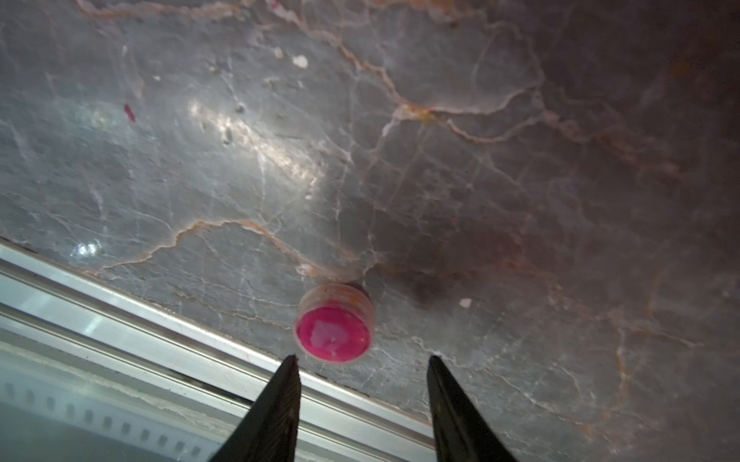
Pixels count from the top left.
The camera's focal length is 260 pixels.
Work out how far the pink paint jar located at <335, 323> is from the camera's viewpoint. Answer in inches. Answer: 4.0 in.
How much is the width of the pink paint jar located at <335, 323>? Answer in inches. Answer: 1.2 in.
